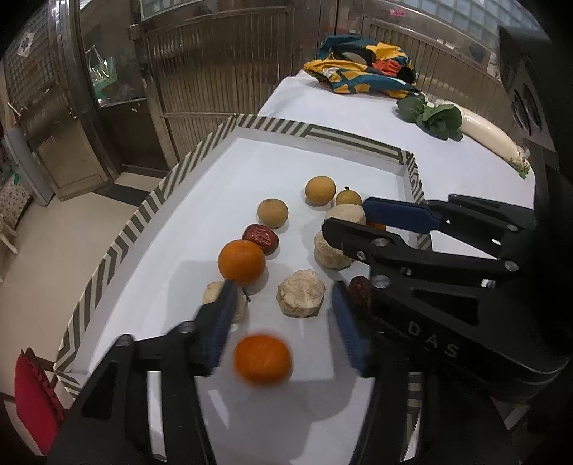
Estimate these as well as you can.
In this photo, of the spot at pixel (356, 414) and the spot at pixel (391, 393), the one closer to the camera is the spot at pixel (391, 393).
Of the spot at pixel (357, 186) and the spot at pixel (382, 108), the lower depth value goes to the spot at pixel (357, 186).
The vector from the spot at pixel (154, 309) to the spot at pixel (196, 131) has a length of 0.964 m.
The distance between the camera and the spot at pixel (154, 309) comes out to 0.137 m.
